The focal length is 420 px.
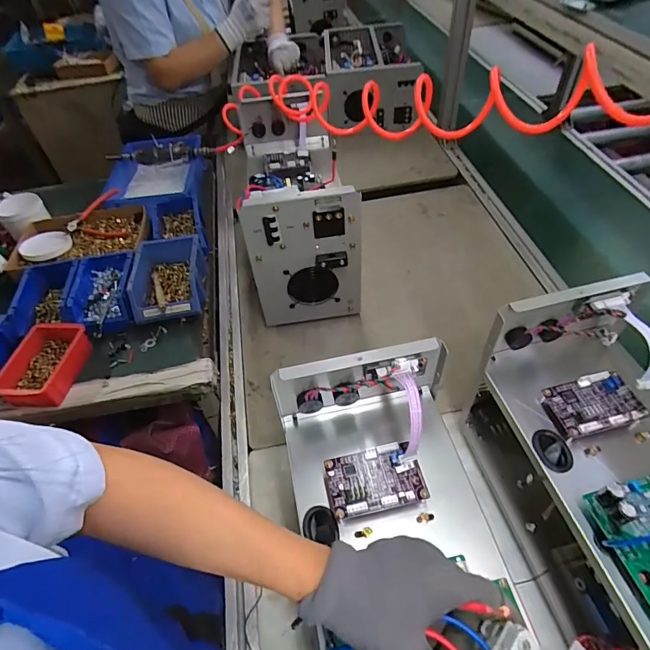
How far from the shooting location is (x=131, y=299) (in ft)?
2.527

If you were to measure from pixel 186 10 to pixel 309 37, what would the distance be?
1.188ft

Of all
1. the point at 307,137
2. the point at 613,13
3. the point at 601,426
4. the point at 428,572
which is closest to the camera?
the point at 428,572

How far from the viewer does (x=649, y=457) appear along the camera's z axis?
1.475ft

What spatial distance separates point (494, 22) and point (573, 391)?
1.640 meters

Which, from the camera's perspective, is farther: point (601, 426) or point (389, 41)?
point (389, 41)

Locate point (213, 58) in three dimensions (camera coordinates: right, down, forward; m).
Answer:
(-0.304, -0.729, 1.158)

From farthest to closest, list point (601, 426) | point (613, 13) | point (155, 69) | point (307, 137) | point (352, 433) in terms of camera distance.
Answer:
point (155, 69)
point (307, 137)
point (613, 13)
point (352, 433)
point (601, 426)

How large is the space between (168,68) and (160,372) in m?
0.838

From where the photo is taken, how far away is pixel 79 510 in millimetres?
304

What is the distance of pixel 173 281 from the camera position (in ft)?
2.798

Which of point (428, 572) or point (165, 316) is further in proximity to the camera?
point (165, 316)

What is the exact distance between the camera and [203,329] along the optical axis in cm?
78.3

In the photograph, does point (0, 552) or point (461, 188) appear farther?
point (461, 188)

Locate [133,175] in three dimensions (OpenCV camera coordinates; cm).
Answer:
(-50.5, -39.4, 111.6)

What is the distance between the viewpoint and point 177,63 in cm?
107.5

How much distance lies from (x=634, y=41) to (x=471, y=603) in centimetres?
81.4

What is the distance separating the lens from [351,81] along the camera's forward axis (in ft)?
3.653

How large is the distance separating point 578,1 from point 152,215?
0.892 meters

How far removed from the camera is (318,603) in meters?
0.294

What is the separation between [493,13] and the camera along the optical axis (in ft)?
4.967

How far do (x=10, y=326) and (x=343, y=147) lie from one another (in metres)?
0.858

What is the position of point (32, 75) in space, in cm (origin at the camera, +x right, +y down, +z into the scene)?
(-117.7, -100.6, 170.4)
